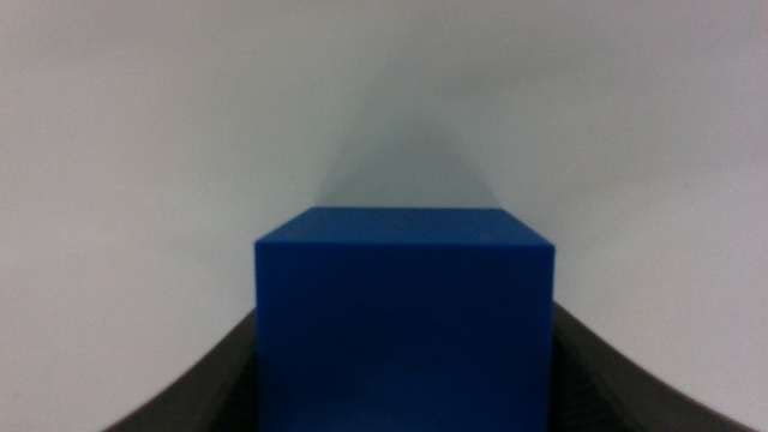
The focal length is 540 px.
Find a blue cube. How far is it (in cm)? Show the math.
Location: (403, 292)
Edges: (257, 319), (551, 319)
Apparent size = 551 - 257 = 294 px
Physical size ≈ 5.3 cm
Distance from the camera = focal length × physical size / apparent size = 540 × 5.3 / 294 = 9.7 cm
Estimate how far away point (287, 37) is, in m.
0.140
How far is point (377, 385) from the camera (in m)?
0.098
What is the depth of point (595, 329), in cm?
14.1
